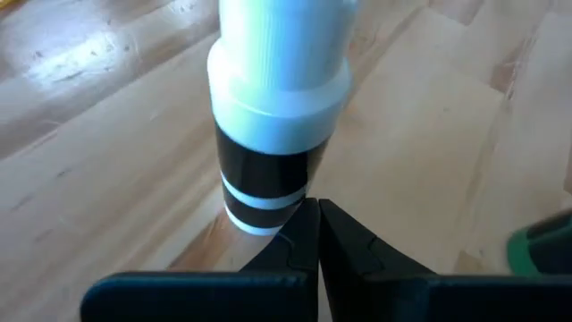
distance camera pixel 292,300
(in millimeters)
35 mm
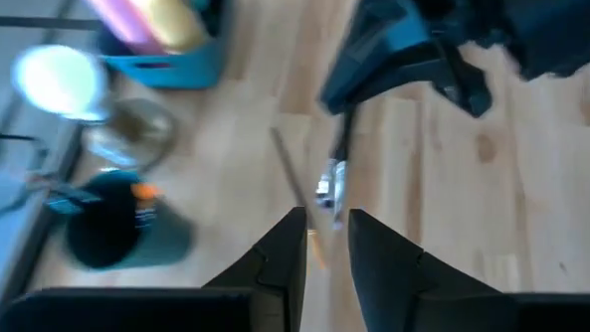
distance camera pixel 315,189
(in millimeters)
349 mm
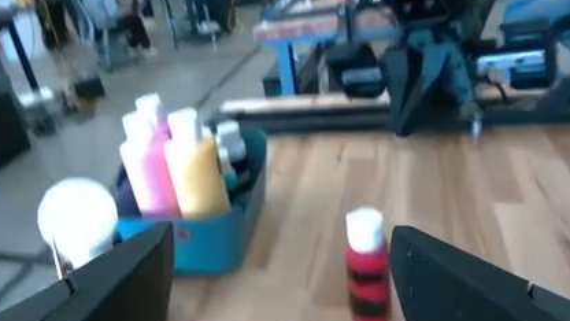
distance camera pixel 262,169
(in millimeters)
540 mm
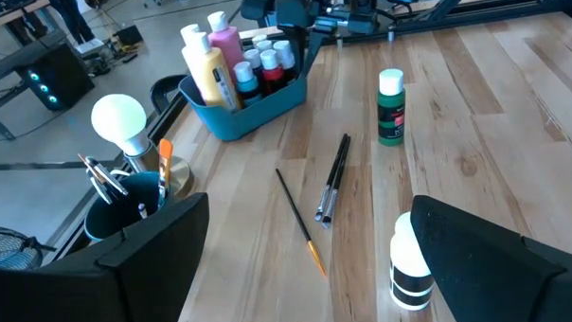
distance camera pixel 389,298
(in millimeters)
271 mm
